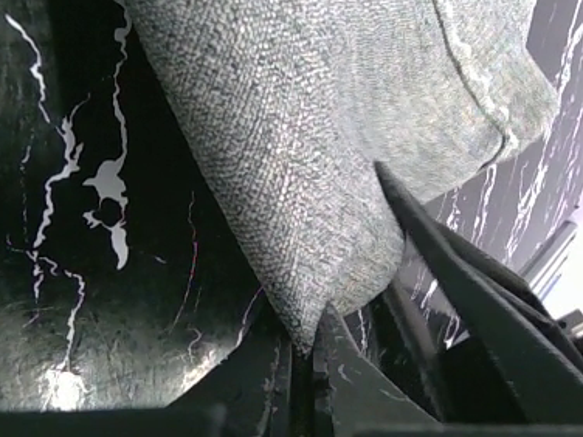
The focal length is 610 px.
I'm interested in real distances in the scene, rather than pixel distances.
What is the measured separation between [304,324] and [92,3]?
0.250ft

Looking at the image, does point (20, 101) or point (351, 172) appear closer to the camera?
point (20, 101)

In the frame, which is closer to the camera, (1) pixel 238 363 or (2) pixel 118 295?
(1) pixel 238 363

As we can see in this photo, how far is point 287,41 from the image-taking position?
0.396 feet

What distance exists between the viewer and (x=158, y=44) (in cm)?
11.2

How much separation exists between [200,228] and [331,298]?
0.040 metres

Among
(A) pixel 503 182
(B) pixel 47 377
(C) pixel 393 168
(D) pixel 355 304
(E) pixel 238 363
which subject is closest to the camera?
(E) pixel 238 363

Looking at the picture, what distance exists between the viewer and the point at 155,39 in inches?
4.40

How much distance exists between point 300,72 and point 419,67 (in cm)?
8.9

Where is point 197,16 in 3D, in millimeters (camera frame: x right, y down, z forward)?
(-17, -36, 110)

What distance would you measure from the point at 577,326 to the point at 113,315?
0.168 m

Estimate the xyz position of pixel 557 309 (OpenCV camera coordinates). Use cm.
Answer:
(35.6, 12.1, 78.9)

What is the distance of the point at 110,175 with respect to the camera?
0.129 meters

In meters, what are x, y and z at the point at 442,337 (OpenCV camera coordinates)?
(0.100, 0.078, 0.392)

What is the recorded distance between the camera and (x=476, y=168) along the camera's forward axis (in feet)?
0.847

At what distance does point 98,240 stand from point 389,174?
0.096 meters

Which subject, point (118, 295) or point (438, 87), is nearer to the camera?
point (118, 295)

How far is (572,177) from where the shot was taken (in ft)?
1.995

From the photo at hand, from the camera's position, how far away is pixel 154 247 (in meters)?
0.146

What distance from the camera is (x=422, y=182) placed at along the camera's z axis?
23.0 centimetres

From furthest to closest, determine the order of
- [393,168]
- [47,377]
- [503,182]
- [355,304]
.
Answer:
[503,182], [393,168], [355,304], [47,377]

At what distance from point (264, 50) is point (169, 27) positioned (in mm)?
18

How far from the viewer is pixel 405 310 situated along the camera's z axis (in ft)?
0.605
